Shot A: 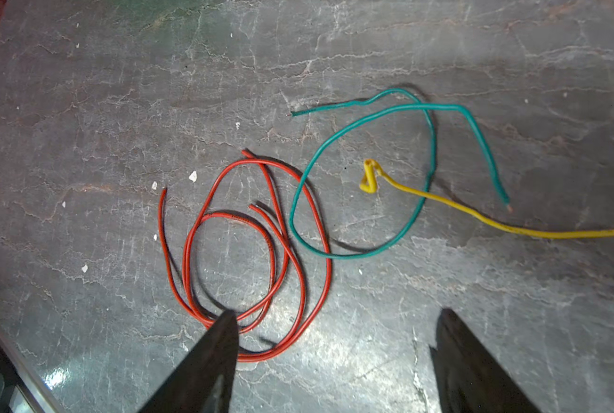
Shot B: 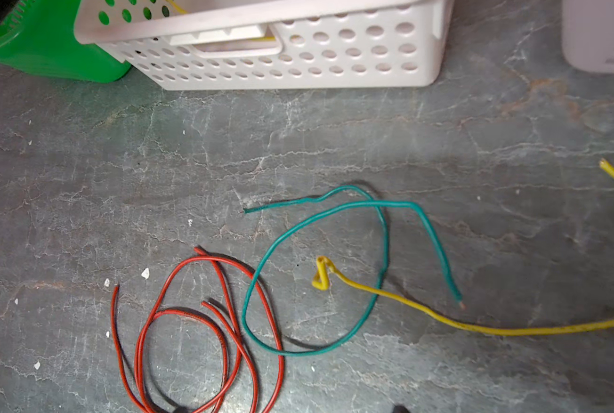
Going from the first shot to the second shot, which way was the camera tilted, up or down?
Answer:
Up
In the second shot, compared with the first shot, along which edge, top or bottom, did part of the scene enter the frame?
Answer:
Top
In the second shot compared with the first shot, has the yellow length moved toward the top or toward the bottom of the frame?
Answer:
Toward the bottom
